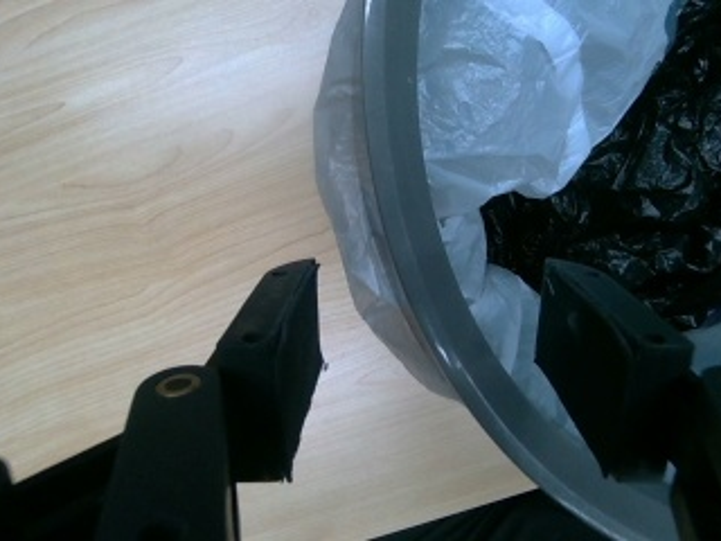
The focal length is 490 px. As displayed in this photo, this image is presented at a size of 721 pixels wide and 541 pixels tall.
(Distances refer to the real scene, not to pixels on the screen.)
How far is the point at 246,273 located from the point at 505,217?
228 mm

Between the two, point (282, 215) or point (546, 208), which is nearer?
point (546, 208)

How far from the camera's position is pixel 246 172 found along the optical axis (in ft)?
1.27

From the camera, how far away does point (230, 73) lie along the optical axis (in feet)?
1.24

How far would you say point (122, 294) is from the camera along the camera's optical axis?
1.330 feet

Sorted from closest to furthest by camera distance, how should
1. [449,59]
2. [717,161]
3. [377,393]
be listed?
[449,59] → [717,161] → [377,393]

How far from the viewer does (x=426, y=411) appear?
0.41 m

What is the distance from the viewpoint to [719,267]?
0.686 feet

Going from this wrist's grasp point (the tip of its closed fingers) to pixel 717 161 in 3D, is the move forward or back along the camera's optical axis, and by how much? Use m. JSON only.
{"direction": "forward", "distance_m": 0.110}

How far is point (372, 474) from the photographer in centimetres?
42.0

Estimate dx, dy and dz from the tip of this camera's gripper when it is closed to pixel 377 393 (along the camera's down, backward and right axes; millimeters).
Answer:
(95, -297, 0)

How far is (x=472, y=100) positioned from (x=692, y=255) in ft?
0.51

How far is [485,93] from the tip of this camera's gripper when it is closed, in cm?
5.4

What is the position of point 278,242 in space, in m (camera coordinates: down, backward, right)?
(-0.022, -0.395, -0.065)

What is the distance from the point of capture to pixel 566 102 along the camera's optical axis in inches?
5.00

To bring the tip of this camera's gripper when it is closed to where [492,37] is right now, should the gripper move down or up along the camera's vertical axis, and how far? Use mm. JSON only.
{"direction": "up", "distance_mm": 64}

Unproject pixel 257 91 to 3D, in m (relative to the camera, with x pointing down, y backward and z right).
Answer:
(-0.138, -0.379, -0.078)

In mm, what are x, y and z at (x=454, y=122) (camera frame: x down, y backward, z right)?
(-36, -119, 23)

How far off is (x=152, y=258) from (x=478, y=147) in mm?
341

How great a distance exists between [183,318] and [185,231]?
2.84 inches

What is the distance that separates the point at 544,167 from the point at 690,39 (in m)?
0.18

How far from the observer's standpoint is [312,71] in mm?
376

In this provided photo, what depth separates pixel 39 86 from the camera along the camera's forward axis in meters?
0.39

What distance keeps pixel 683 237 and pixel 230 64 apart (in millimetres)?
327

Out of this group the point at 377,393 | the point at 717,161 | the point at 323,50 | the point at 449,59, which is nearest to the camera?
the point at 449,59

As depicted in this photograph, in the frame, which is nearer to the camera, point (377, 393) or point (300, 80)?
point (300, 80)

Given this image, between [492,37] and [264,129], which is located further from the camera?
[264,129]
